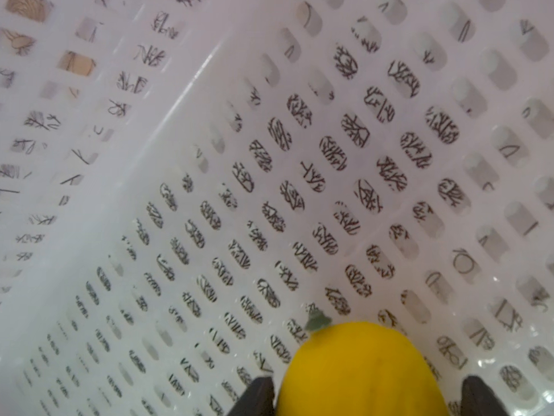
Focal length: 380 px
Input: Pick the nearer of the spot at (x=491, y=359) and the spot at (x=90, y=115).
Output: the spot at (x=491, y=359)
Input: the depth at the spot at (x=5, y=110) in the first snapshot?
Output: 12.4cm
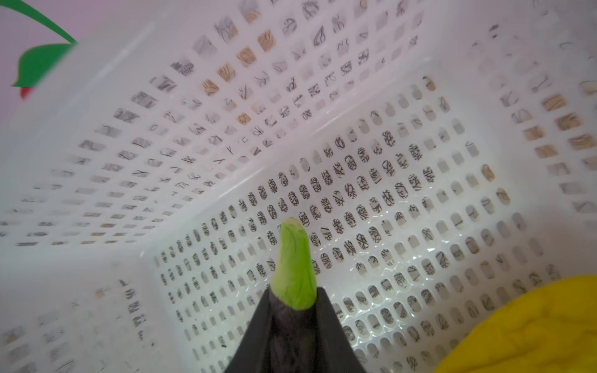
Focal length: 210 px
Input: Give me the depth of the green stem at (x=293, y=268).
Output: 8.2cm
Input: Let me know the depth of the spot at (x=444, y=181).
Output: 13.8cm
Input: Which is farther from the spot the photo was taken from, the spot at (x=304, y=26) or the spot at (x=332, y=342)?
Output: the spot at (x=304, y=26)
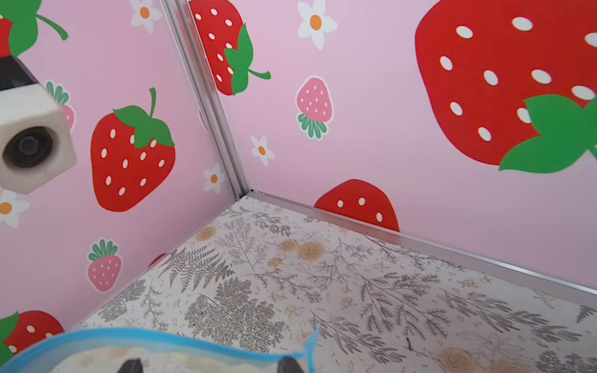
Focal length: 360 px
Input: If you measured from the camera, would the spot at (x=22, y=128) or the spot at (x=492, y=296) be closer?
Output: the spot at (x=22, y=128)
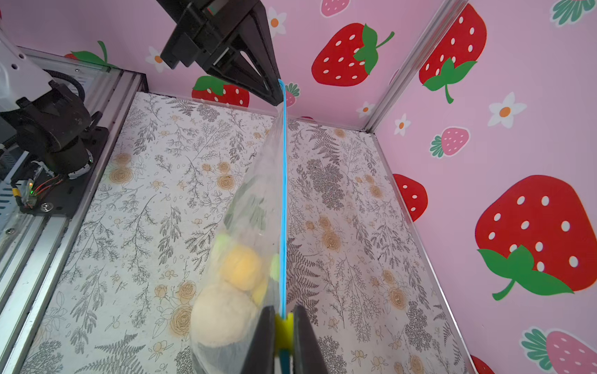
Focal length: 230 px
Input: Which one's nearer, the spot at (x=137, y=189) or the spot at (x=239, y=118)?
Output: the spot at (x=137, y=189)
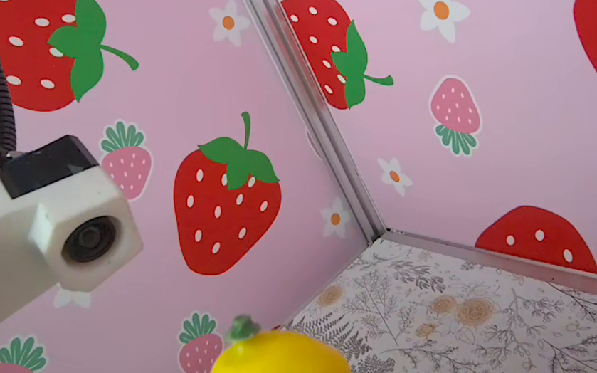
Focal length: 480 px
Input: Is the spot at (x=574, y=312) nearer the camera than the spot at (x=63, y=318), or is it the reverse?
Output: the spot at (x=574, y=312)
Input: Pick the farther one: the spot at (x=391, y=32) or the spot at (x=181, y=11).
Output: the spot at (x=181, y=11)
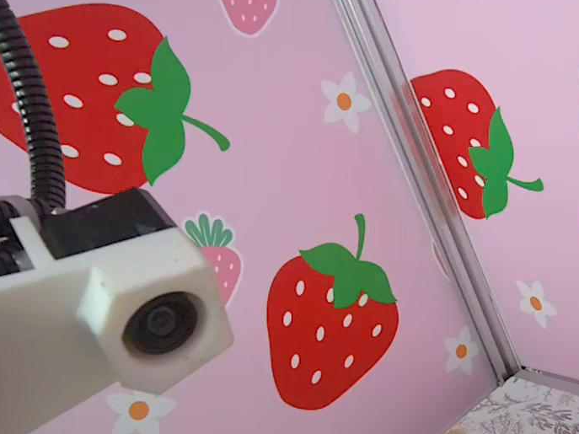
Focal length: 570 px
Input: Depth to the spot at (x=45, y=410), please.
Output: 15.8cm
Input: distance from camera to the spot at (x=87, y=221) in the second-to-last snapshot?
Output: 16.6cm
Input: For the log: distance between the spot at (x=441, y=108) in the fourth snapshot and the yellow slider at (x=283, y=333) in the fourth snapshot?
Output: 69.6cm
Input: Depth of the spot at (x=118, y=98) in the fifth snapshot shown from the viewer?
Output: 62.2cm
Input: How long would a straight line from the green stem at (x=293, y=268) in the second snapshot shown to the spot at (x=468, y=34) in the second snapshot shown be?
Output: 16.6cm
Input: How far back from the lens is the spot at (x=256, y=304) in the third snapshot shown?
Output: 48.9cm
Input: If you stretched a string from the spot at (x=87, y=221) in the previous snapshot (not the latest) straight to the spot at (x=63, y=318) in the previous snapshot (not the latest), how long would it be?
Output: 51.5cm
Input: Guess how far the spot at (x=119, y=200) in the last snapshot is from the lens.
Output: 17.6cm
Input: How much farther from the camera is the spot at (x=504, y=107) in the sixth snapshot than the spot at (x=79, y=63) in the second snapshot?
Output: 49.6cm
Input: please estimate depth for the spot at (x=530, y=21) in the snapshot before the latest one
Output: 42.4cm
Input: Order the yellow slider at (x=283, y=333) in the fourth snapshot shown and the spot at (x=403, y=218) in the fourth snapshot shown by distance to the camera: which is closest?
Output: the yellow slider at (x=283, y=333) in the fourth snapshot shown
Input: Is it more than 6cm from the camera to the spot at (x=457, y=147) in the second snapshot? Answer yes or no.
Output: yes
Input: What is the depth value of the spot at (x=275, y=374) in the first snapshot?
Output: 14.6cm
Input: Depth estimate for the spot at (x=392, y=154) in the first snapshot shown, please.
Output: 10.7cm
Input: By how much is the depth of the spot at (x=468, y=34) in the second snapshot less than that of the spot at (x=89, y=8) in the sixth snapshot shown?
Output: 50.6cm
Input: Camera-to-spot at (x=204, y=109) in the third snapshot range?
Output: 70.3cm
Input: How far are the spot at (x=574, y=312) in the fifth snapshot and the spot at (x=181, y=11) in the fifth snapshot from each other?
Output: 57.7cm
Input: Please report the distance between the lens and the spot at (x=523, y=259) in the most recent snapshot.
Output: 62.7cm
